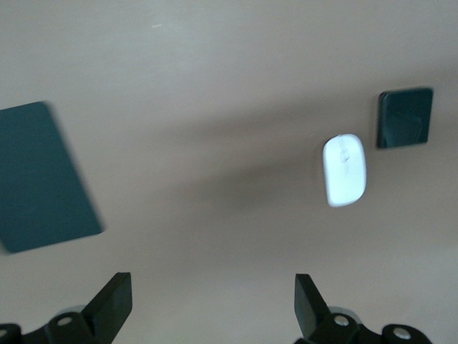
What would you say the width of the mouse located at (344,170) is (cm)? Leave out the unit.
6.4
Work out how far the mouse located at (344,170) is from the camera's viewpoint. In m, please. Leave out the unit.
0.417
